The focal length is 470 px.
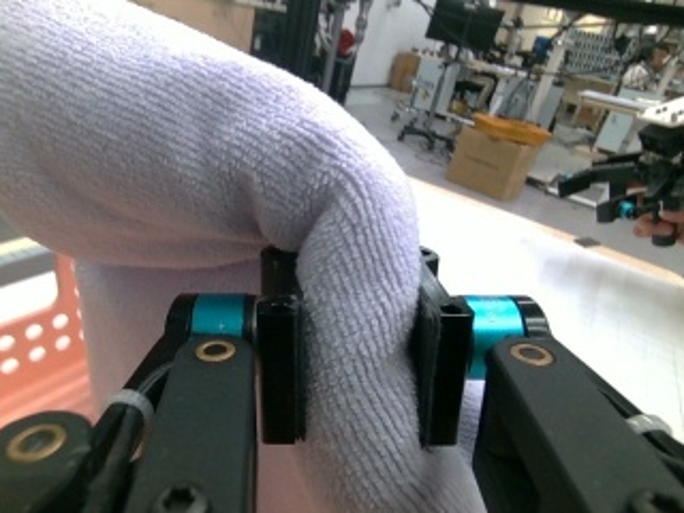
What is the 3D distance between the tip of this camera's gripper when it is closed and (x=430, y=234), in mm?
505

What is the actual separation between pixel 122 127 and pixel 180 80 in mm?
13

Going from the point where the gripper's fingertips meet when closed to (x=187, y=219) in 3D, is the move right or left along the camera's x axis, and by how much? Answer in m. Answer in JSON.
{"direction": "left", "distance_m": 0.029}

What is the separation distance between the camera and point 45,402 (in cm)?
26.5

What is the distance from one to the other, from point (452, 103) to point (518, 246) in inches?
170.31

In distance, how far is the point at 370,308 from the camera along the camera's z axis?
7.9cm

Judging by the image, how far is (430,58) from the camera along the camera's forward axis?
4.377 m

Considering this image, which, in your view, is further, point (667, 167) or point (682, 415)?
point (667, 167)

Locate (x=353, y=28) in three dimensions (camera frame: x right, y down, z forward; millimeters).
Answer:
(90, -1901, 3884)

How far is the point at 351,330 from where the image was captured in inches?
3.07

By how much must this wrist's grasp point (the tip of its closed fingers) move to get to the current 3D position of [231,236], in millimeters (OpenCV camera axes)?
(-21, -11, -23)

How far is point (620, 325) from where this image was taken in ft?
1.630

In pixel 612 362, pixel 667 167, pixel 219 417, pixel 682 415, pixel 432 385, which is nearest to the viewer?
pixel 219 417

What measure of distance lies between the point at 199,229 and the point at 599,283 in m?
0.598

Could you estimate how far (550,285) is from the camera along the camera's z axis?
1.787 feet

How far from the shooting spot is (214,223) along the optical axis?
0.289 feet

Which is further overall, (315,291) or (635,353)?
(635,353)

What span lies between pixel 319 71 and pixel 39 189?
3.960 metres

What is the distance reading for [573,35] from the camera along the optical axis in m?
3.711

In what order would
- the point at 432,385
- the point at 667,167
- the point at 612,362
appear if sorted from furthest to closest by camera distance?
the point at 667,167 > the point at 612,362 > the point at 432,385

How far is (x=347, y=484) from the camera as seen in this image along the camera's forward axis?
7.8cm

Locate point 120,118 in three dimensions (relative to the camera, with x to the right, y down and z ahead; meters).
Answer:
(-0.040, -0.025, 0.079)

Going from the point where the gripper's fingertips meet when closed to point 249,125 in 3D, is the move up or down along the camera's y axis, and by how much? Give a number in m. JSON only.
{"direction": "up", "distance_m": 0.031}

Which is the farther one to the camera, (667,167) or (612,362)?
(667,167)

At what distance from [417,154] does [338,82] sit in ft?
3.543

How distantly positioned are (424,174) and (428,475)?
10.533 ft

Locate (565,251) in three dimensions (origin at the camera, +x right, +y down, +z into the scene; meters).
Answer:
(0.301, -0.007, 0.659)
